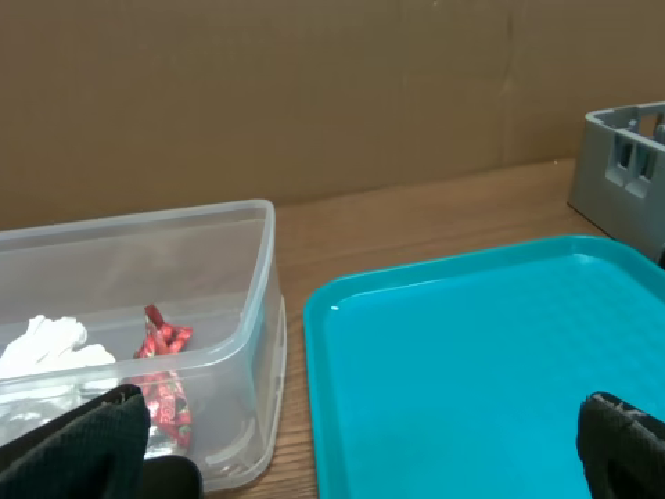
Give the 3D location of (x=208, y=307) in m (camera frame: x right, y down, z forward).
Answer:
(-0.111, 0.052, 0.414)

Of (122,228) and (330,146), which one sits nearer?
(122,228)

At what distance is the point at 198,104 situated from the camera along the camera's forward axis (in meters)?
0.56

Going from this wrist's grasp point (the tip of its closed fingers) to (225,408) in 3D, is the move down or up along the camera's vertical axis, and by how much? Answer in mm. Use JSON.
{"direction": "down", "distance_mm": 48}

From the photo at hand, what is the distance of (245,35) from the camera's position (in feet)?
1.71

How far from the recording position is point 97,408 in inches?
3.23

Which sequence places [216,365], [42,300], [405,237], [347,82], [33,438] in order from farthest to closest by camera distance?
[347,82] > [405,237] > [42,300] > [216,365] > [33,438]

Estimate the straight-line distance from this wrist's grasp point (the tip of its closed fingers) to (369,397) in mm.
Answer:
227

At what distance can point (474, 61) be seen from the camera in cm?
55.8

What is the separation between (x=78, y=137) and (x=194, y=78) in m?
0.16

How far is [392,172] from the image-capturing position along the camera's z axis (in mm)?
619

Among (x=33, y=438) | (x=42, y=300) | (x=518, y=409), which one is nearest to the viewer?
(x=33, y=438)

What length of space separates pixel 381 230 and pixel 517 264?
163 millimetres

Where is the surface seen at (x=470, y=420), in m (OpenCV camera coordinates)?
(0.088, 0.109, 0.280)

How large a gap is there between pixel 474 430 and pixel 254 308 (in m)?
0.16

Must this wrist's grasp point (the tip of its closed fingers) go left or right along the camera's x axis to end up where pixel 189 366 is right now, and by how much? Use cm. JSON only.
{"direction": "left", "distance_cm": 7.2}

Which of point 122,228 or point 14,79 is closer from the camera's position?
point 122,228

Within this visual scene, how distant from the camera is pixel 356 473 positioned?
26.3cm

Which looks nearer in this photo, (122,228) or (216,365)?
(216,365)

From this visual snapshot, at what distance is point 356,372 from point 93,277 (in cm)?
24.0

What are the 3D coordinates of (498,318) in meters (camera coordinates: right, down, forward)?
(0.136, 0.056, 0.358)

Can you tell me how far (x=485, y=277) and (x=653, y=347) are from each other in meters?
0.14

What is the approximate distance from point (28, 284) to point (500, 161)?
57.0 centimetres

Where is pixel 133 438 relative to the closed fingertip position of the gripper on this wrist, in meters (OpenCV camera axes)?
(-0.046, 0.004, -0.002)

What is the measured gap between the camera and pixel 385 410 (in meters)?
0.30

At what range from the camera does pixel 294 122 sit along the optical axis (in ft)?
1.89

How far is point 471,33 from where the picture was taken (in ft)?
1.78
